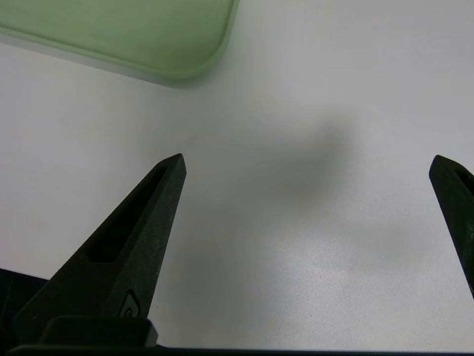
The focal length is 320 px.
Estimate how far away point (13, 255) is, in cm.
20.3
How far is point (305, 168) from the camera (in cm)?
21.3
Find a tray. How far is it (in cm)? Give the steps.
Position in the image: (168, 45)
Edge pixels: (2, 42), (227, 42)
Span in pixels = 227 - 2 = 225 px
Actual span ~ 14.4 cm
Depth = focal length * actual span / span in pixels = 320 * 14.4 / 225 = 20.5 cm
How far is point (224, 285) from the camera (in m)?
0.21
